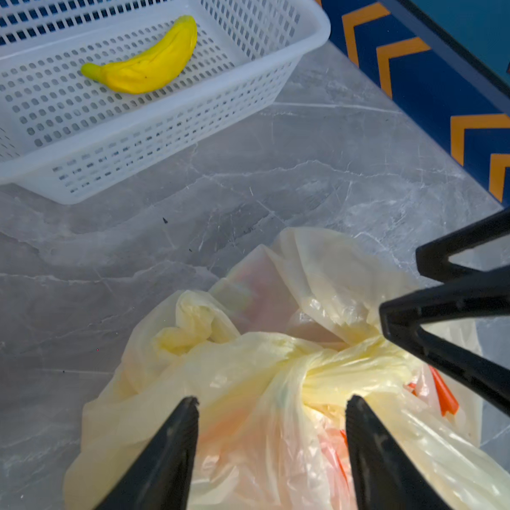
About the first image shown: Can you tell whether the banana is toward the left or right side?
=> left
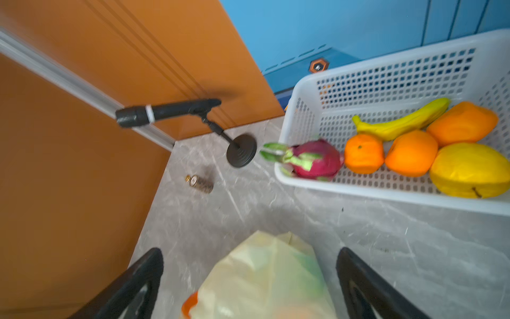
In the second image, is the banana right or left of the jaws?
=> right
